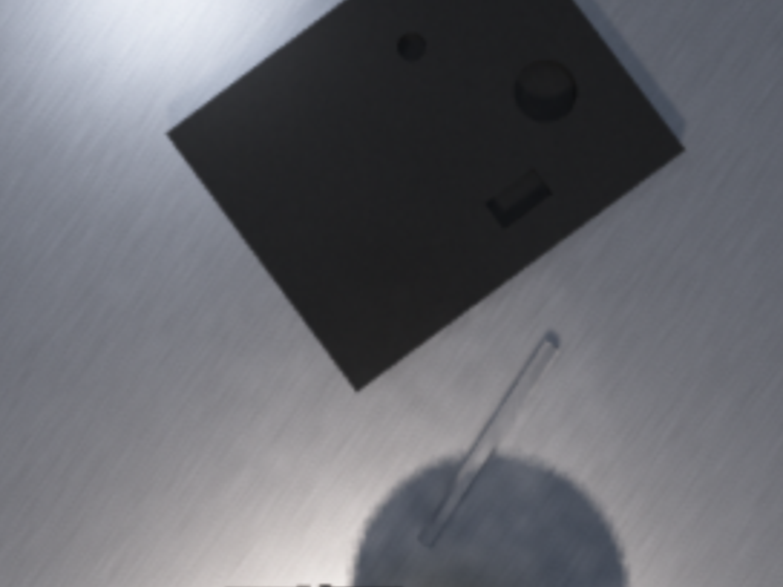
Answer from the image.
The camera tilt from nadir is 4 deg.
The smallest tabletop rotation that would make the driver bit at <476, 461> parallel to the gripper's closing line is 56 deg.
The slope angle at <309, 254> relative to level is 0 deg.
